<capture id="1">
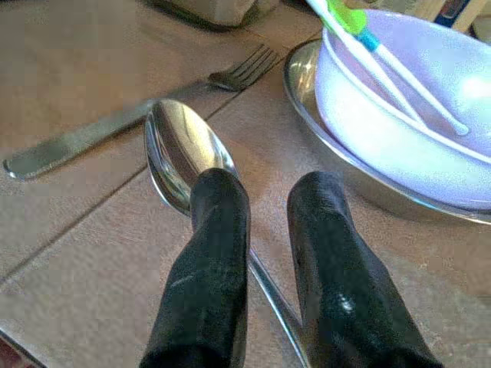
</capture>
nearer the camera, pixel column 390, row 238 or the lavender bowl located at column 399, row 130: the lavender bowl located at column 399, row 130
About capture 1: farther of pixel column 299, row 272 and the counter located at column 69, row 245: the counter located at column 69, row 245
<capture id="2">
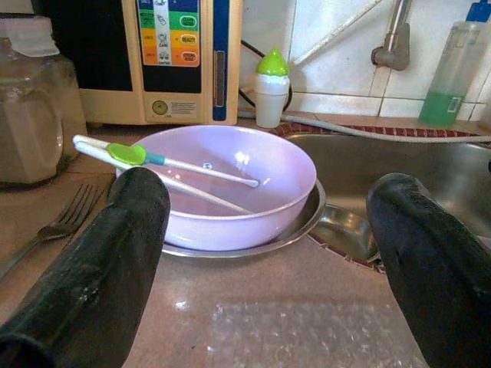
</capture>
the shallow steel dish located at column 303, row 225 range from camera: 23.9 centimeters
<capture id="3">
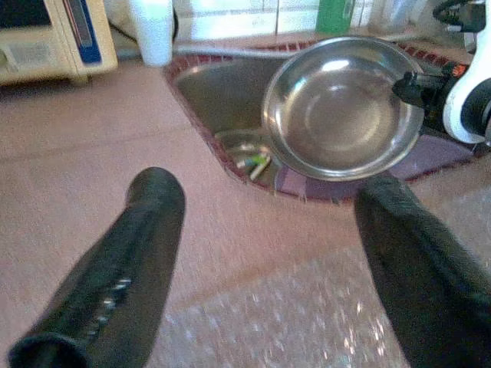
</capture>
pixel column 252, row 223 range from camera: 19.5 centimeters
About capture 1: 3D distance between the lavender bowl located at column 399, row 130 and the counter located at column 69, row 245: 14.7 centimeters
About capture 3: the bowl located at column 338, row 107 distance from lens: 33.6 centimeters
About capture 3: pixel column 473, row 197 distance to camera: 22.0 centimeters
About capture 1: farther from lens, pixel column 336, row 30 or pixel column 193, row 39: pixel column 193, row 39
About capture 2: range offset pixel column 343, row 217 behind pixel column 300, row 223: 30.2 centimeters
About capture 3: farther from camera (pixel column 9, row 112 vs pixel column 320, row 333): pixel column 9, row 112
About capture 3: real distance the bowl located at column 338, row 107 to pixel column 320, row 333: 25.5 centimeters
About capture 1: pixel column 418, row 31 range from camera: 20.4 centimeters
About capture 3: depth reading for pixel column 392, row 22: 57.2 centimeters
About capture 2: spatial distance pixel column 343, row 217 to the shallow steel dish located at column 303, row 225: 33.9 centimeters
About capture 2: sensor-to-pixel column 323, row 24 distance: 52.2 centimeters
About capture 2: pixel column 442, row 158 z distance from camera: 54.9 centimeters
